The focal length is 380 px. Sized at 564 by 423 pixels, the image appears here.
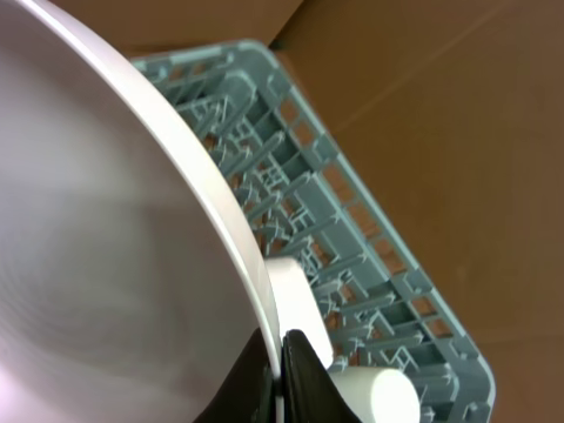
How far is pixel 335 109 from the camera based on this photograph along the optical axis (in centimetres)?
59.1

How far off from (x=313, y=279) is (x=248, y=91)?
0.24 metres

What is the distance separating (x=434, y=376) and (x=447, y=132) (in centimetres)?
30.9

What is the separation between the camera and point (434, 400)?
46.2cm

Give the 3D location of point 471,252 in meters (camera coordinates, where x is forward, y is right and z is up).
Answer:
(0.520, 0.258, -0.055)

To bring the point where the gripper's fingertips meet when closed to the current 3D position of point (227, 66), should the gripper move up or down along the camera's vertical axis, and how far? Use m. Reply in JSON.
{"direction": "up", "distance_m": 0.196}

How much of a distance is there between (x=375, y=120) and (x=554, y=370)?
1.337 ft

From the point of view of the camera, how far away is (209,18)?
1.557 ft

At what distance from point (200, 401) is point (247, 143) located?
0.38m

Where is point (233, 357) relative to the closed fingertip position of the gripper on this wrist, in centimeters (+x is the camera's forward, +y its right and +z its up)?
(1.4, -1.3, -0.8)

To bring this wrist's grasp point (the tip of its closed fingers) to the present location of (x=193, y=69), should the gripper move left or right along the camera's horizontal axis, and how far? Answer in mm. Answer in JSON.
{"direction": "left", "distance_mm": 89}

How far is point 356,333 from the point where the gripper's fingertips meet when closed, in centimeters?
38.7

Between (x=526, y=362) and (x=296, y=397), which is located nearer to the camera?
(x=296, y=397)

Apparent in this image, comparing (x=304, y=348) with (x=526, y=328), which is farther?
(x=526, y=328)

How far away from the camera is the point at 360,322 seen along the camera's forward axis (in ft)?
1.52

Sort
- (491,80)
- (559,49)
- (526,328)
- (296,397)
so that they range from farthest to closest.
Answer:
(526,328), (491,80), (559,49), (296,397)

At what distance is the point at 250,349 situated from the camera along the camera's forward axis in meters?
0.08

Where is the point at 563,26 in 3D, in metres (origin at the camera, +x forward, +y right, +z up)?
(0.386, 0.286, 0.188)

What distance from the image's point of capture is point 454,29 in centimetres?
45.0

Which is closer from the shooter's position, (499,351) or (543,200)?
(543,200)

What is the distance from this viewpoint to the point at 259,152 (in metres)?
0.46

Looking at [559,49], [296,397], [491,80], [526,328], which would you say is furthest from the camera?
[526,328]

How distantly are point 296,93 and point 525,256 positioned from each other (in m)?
0.35

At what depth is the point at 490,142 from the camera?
0.46m

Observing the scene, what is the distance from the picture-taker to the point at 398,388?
1.074ft

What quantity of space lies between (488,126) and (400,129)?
0.367 feet

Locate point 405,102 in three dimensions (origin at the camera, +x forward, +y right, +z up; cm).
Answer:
(51.7, 16.8, 14.7)
